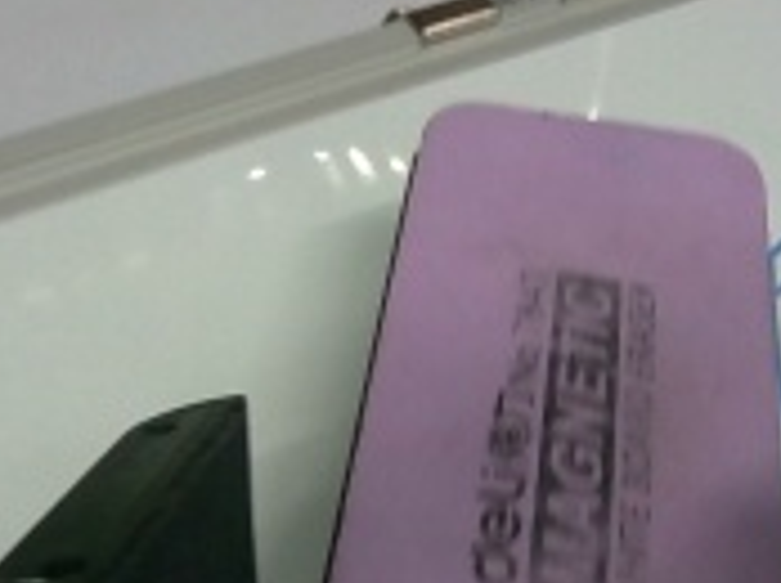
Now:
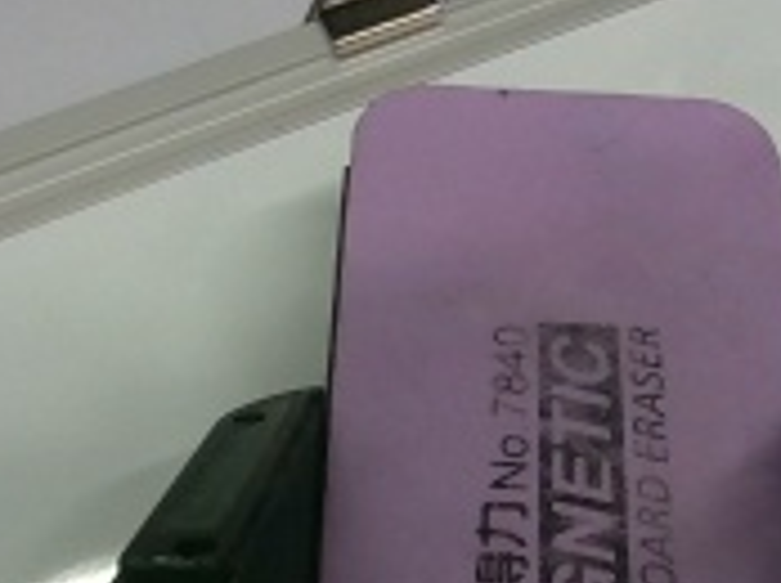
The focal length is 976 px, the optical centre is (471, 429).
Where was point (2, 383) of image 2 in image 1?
[179, 268]
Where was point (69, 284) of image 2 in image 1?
[225, 199]
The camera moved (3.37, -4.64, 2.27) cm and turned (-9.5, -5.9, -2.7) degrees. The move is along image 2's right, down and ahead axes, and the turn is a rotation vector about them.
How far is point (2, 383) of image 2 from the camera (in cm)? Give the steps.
In image 1: (179, 268)
Lens distortion: small
Corrected for the turn = (179, 268) rotated by (9.5, 5.9, 2.7) degrees = (288, 90)
Parallax in y = 90 - 383 = -293 px
Pixels from centre = 90 - 429 = -339 px
Depth = (focal length · move down - pixels from centre · move ahead) / parallax = (976 · (-4.64) - (-339) · 2.27) / (-293) = (-4528.64 - (-769.53)) / (-293) = -3759.11 / (-293) = 12.8 cm
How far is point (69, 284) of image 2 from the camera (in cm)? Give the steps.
In image 1: (225, 199)
Lens distortion: small
Corrected for the turn = (225, 199) rotated by (9.5, 5.9, 2.7) degrees = (334, 17)
Parallax in y = 17 - 284 = -267 px
Pixels from centre = 17 - 429 = -412 px
Depth = (focal length · move down - pixels from centre · move ahead) / parallax = (976 · (-4.64) - (-412) · 2.27) / (-267) = (-4528.64 - (-935.24)) / (-267) = -3593.4 / (-267) = 13.5 cm
